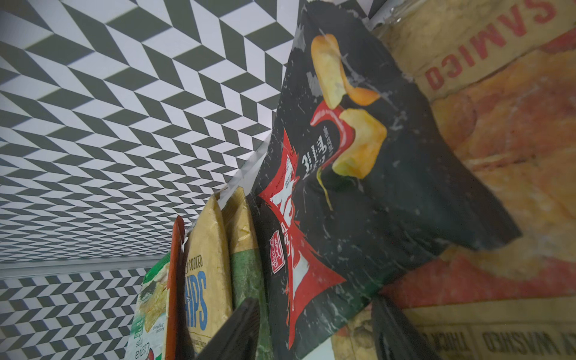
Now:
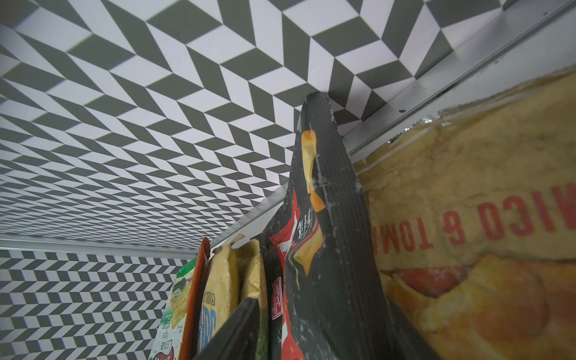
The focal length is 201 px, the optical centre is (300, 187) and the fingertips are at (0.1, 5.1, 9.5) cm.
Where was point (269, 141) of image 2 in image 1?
[241, 95]
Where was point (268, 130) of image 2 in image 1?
[240, 80]
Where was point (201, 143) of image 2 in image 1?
[169, 100]
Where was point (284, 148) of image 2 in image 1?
[257, 102]
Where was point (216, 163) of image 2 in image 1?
[186, 126]
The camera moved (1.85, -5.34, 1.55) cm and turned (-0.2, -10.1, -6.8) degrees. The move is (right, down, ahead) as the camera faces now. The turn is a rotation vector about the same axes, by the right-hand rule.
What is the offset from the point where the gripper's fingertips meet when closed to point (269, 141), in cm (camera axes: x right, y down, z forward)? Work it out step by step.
In image 1: (241, 95)
Lens distortion: small
With the camera's turn undone = (241, 95) rotated by (0.2, 10.1, 6.8) degrees = (289, 93)
Shift in y = 93 - 141 = -48 px
Pixels from centre = 93 - 187 = -94 px
Depth = (focal length × move down - pixels from centre × move ahead) / shift = (201 × (-5.34) - (-94) × 1.55) / (-48) = (-1073.34 - (-145.7)) / (-48) = -927.64 / (-48) = 19.3 cm
Right of the camera ≈ -3.0 cm
Down from the camera ≈ -4.1 cm
From the fingertips = (right, down, depth) - fingertips = (-3.0, -4.1, 19.3) - (0.1, 5.1, 9.5) = (-3.1, -9.2, 9.8) cm
Between the fingers? no
